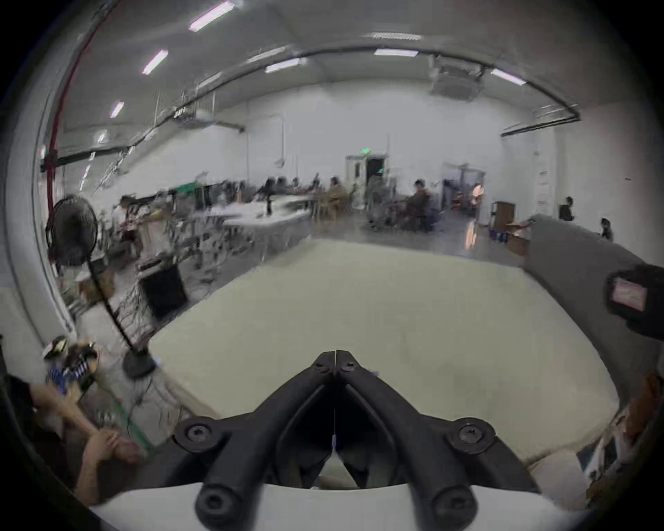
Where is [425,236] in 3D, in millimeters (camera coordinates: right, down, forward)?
(2077, -658, 4035)

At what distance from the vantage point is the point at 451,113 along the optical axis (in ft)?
15.666

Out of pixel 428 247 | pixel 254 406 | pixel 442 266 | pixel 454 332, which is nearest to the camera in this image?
pixel 254 406

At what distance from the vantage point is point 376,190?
3663 mm

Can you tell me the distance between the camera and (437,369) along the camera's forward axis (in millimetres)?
478

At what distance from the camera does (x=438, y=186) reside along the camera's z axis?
6032 mm

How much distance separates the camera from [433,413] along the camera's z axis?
353 millimetres

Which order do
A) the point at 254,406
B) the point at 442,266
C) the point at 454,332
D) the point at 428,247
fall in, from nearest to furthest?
the point at 254,406
the point at 454,332
the point at 442,266
the point at 428,247

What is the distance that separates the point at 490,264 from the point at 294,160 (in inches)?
302.83

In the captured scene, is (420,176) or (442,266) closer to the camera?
(442,266)

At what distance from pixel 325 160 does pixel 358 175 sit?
1.368 m

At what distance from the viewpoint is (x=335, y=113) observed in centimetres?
594.2

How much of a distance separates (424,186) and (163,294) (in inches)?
190.52

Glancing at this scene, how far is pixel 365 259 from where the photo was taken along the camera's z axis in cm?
128.4

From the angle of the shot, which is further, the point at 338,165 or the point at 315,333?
the point at 338,165

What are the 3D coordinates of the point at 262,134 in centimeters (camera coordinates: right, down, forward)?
(-299.7, -566.6, 691.4)

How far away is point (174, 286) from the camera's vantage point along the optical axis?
1.365 meters

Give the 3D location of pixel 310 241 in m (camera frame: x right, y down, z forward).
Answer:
(-0.183, -0.203, 1.623)

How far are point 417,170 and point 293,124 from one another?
16.755ft

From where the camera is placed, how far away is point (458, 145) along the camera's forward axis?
5.199 meters

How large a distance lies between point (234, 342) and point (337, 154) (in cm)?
746.4

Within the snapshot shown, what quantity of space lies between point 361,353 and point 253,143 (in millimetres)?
9410

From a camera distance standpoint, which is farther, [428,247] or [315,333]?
[428,247]
